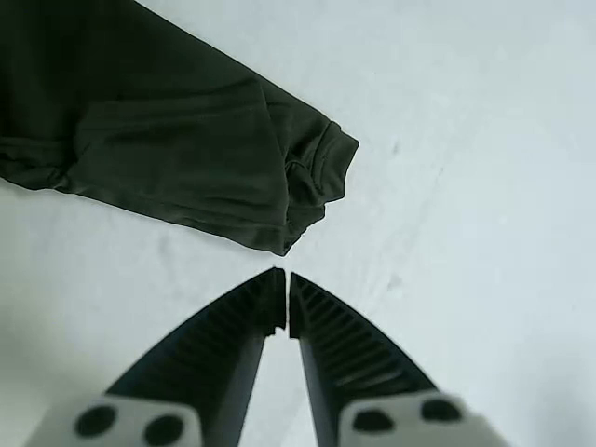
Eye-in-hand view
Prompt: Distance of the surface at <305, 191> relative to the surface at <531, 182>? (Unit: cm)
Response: 19.2 cm

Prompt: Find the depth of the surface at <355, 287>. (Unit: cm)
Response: 31.3 cm

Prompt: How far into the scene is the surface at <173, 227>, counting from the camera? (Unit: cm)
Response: 28.5 cm

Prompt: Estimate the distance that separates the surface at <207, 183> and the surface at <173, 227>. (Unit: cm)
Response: 3.9 cm

